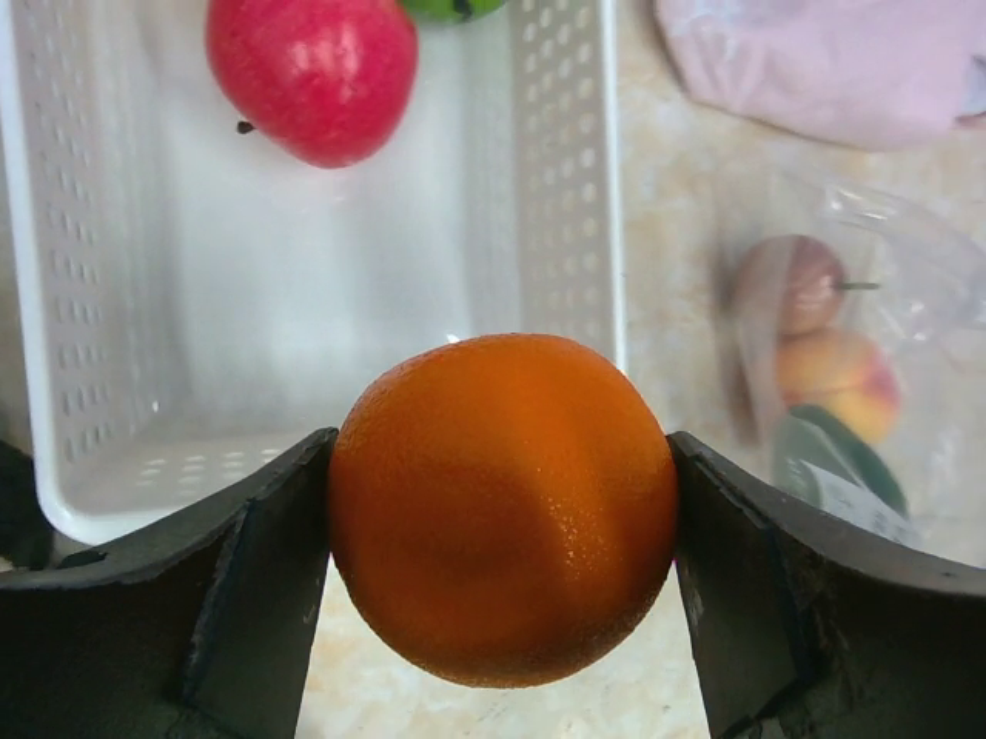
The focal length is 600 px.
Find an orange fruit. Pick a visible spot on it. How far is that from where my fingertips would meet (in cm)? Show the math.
Where the fingertips would meet: pixel (504, 448), depth ≈ 14.9 cm
Orange fruit: pixel (504, 481), depth ≈ 10.5 cm
Forward = object depth - fingertip depth = 10.5 - 14.9 = -4.4 cm
Right of the fingertips ≈ 0.0 cm
Down from the fingertips ≈ 0.0 cm
Straight-line distance = sqrt(forward^2 + right^2 + down^2) = sqrt((-4.4)^2 + 0.0^2 + 0.0^2) = 4.4 cm
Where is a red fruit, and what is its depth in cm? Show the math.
Location: (316, 73)
Edges: (219, 83), (412, 83)
Size in pixels = 412 - 219 = 193 px
Real size ≈ 7.3 cm
Depth = focal length * real size / size in pixels = 600 * 7.3 / 193 = 22.7 cm
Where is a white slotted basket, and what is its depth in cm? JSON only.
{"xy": [221, 288], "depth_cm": 26.5}
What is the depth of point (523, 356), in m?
0.119
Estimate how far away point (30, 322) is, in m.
0.171
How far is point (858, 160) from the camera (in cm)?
42.7
